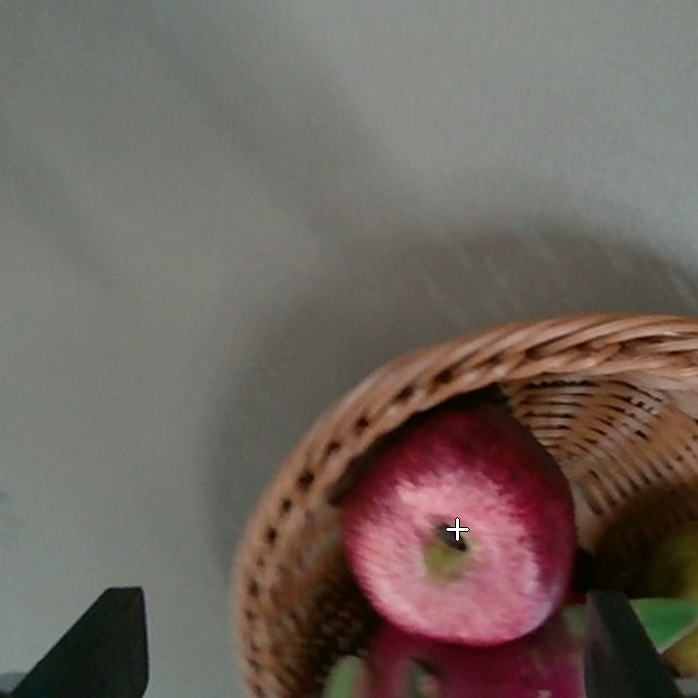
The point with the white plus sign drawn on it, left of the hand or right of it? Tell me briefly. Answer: Looks like right.
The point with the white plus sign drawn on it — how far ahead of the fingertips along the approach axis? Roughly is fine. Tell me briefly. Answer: Still 6 cm.
